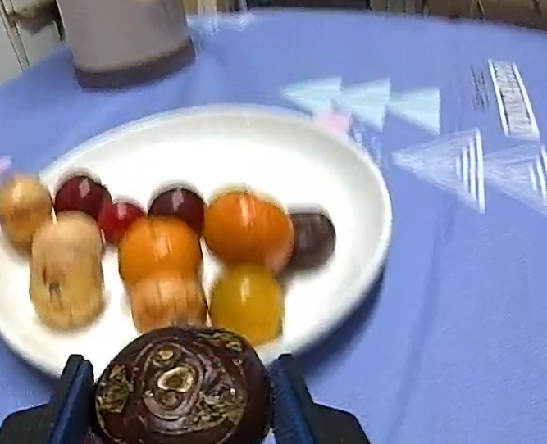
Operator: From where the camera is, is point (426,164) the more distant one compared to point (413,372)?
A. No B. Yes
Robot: B
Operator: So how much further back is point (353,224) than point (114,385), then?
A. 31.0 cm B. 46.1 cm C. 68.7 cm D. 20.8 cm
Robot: D
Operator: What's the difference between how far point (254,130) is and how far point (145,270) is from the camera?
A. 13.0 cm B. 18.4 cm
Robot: A
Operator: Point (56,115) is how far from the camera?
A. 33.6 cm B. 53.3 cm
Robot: B
